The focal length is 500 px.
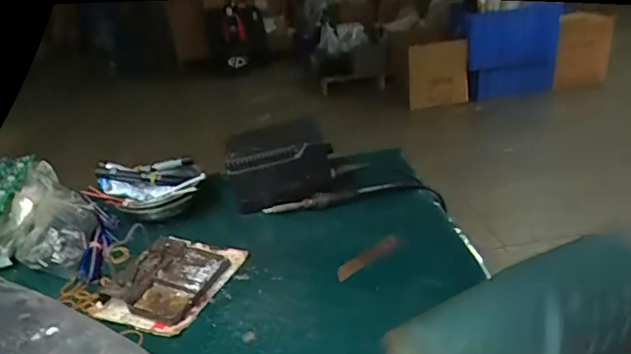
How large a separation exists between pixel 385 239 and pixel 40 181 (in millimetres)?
490

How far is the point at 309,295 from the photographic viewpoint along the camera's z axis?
0.548 m

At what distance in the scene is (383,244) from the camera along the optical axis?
25.24 inches

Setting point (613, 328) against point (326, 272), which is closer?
point (613, 328)

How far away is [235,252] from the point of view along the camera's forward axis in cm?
62.6

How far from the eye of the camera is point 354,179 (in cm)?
73.2

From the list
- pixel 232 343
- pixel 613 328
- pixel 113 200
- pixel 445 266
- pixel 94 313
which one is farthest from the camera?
pixel 113 200

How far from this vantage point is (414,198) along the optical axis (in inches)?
28.49

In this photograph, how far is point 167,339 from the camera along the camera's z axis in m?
0.510

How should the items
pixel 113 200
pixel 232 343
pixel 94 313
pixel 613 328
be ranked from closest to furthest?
pixel 613 328 → pixel 232 343 → pixel 94 313 → pixel 113 200

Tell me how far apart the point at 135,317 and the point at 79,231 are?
0.178 meters

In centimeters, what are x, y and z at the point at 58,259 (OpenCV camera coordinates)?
(-31.6, 10.2, 62.0)

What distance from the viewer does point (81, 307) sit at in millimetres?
565

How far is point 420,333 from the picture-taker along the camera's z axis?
0.505ft

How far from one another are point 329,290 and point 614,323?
42.0 centimetres

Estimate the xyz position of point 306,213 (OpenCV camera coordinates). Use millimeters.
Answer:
(-13, 52, 707)

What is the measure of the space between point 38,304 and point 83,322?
0.070 metres

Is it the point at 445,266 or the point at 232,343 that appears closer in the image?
the point at 232,343

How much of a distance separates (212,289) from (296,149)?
23.5 centimetres

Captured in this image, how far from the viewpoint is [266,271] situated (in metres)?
0.597

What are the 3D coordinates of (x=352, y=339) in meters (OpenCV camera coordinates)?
(0.035, 0.157, 0.485)

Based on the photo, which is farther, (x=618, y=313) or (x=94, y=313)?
(x=94, y=313)

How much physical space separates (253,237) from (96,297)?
20.1 centimetres
